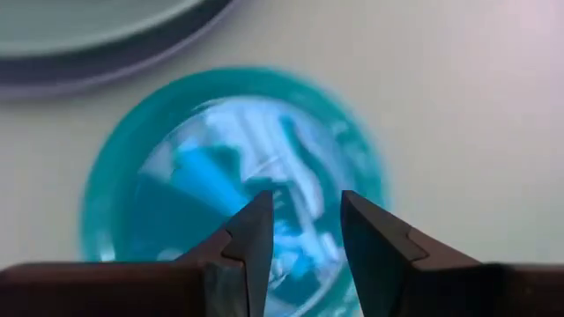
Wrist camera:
- the spot at pixel <526, 160> z distance from camera: 201 millimeters.
- the spot at pixel <522, 124> observed depth: 205 millimeters.
- Euclidean distance the spot at pixel <258, 56> to the spot at pixel <522, 124>: 195 millimeters.
- the spot at pixel <258, 56> camera distance: 169 millimeters.
- farther from lens, the spot at pixel <51, 107> or the spot at pixel <410, 165>: The spot at pixel <410, 165>.
